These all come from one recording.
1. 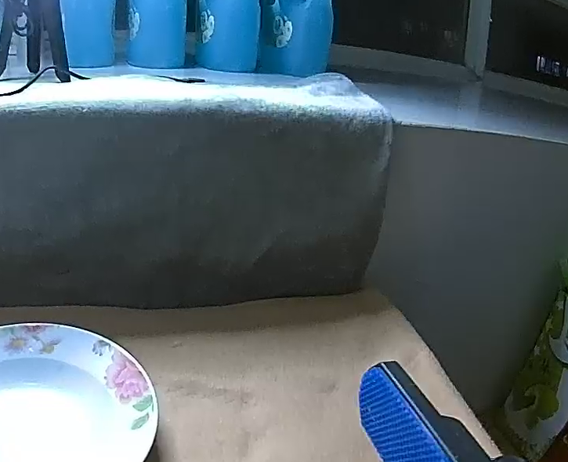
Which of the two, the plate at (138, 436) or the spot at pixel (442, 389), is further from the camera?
spot at pixel (442, 389)
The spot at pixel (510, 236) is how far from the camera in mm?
657
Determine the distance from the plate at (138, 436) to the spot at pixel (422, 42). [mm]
1023
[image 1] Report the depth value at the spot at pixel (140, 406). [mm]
293
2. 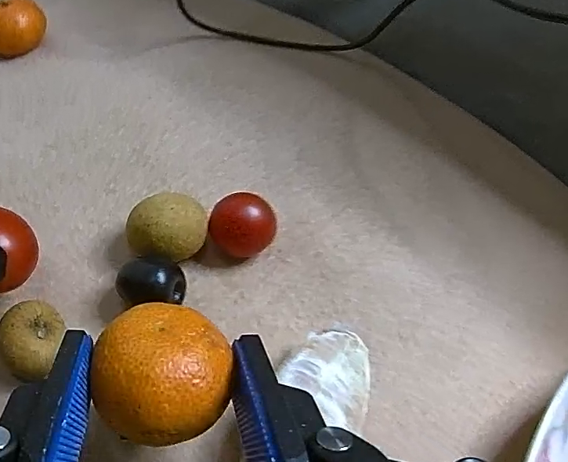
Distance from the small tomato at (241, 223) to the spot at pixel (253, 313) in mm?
33
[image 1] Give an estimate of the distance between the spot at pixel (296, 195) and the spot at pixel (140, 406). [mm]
265
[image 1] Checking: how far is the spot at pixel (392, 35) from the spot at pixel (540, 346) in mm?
700
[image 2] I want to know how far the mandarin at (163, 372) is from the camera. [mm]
99
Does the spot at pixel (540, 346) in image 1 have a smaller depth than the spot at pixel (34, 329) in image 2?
no
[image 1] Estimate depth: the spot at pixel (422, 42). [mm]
1024
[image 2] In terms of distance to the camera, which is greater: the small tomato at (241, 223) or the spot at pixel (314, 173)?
spot at pixel (314, 173)
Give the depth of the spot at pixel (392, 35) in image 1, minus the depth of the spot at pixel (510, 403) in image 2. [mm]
826
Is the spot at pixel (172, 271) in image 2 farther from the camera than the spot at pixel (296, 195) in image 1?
no
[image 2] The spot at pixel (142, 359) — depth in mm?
100
